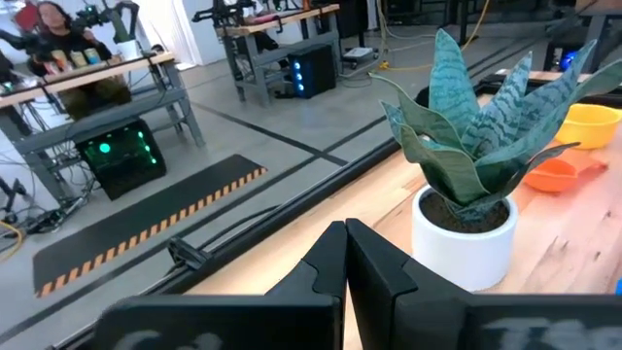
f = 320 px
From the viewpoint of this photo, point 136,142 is 2.34m away.
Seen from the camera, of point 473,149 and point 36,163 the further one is point 36,163.
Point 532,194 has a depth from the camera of 0.41m.
